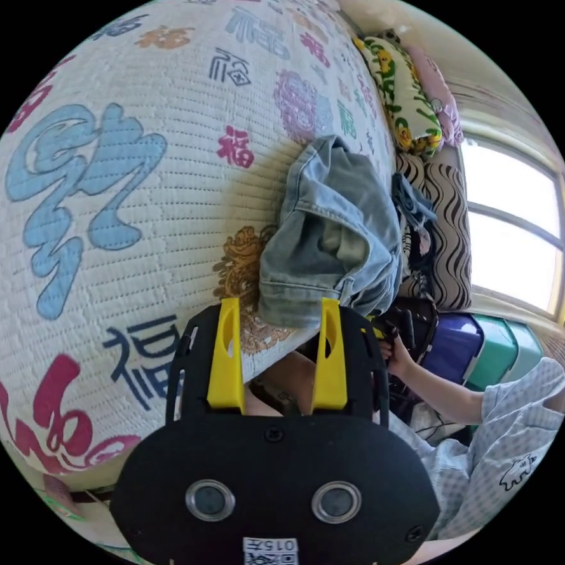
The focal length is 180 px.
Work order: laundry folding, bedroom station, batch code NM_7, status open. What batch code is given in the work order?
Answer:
The batch code is NM_7.
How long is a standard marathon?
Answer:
About 42.2 kilometres
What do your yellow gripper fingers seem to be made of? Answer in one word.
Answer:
Plastic
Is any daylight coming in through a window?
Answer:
Yes, on the right side.
distance the crumpled jeans at (330, 237) and the point at (152, 255)
Answer:
Approx. 153mm.
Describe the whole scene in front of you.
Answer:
A crumpled pair of light blue jeans lies on a white quilted bedspread printed with colourful Chinese characters. Your black gripper with yellow fingers is in the foreground, and a person in a checked top is on the right. Beyond the bed are patterned cushions, coloured storage bins and a bright window.
